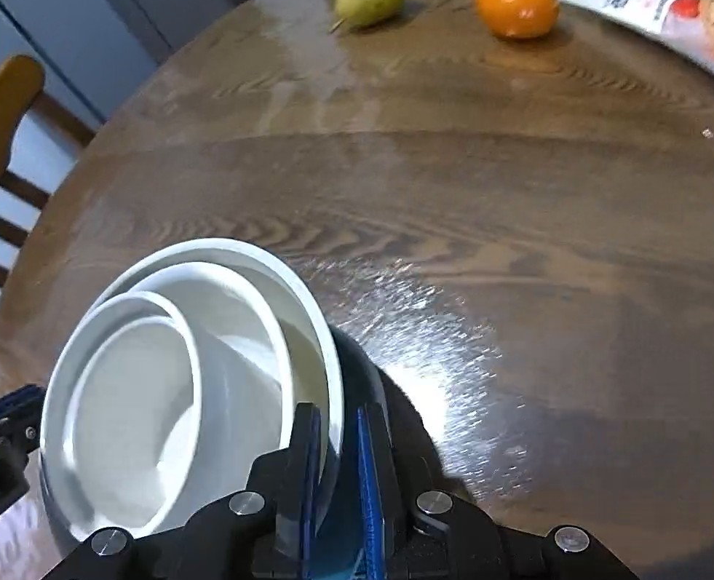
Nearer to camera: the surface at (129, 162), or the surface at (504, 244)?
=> The surface at (504, 244) is nearer the lens.
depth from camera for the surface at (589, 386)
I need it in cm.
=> 16 centimeters, roughly.
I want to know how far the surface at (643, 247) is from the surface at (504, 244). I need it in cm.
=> Somewhere around 7 centimeters.
